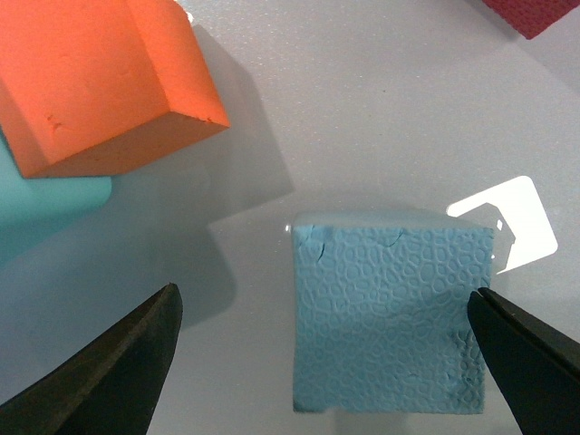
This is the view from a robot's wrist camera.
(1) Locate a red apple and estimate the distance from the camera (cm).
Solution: No red apple in view.
(2) Give a pixel on an orange block, and its distance along the optical axis in cm.
Solution: (100, 82), 11.3 cm
